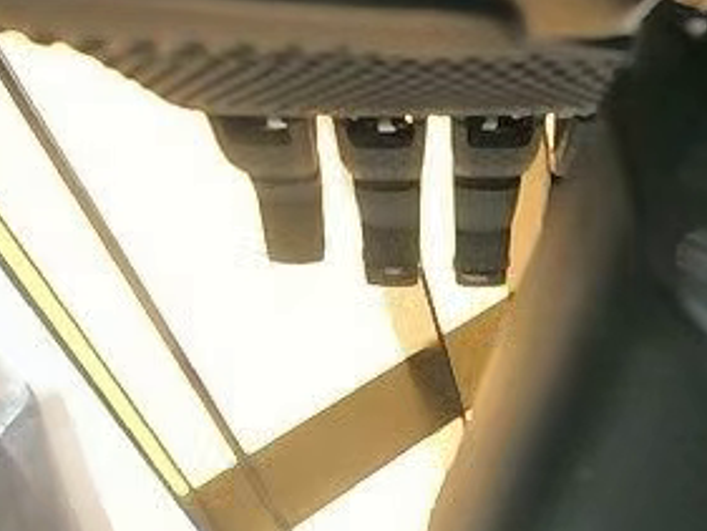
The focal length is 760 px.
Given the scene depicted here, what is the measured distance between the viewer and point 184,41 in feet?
0.230

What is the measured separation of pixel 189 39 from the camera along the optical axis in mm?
69

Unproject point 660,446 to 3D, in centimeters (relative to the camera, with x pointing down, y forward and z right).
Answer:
(1.4, 5.4, 2.3)

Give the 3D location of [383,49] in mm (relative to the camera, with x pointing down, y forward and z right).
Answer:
(-18, 68, 3)

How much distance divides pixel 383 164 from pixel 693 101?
0.287 ft

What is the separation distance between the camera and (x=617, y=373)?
0.054m

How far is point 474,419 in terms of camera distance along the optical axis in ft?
0.220

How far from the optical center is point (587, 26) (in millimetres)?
59

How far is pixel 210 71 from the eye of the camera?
7.6 cm

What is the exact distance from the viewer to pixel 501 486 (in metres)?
0.061

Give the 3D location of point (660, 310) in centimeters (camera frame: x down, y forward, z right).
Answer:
(0.3, 5.2, 2.2)

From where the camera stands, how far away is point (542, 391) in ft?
0.192

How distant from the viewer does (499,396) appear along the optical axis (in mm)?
63
